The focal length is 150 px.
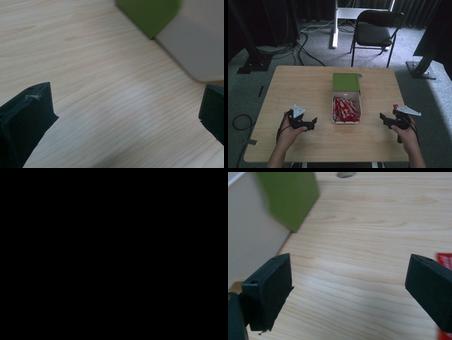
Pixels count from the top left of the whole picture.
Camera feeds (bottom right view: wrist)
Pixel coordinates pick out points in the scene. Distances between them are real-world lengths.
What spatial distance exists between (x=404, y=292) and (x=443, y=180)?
10.05 inches

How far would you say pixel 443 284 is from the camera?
0.238 ft

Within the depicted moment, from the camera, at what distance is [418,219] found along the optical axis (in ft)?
0.790

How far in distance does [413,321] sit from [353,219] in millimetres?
176

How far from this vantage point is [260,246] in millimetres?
195

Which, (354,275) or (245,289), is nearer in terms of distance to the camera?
(245,289)

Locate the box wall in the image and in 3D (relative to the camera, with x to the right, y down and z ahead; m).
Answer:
[231, 238], at (-0.114, -0.018, 0.153)

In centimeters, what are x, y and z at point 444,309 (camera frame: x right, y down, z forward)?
(4.8, 2.5, 7.2)

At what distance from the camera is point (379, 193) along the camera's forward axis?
0.300 m

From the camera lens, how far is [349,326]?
0.522 ft

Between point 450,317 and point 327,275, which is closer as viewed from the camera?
point 450,317

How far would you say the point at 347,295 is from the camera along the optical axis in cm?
18.0

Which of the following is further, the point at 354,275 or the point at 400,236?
the point at 400,236

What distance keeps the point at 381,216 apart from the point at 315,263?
13.6 cm

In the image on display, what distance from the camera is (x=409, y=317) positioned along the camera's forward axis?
0.158 meters

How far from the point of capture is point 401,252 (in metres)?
0.208

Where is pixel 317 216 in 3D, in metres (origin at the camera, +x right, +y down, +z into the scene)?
(-0.042, -0.073, 0.281)

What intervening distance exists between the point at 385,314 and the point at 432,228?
5.80 inches
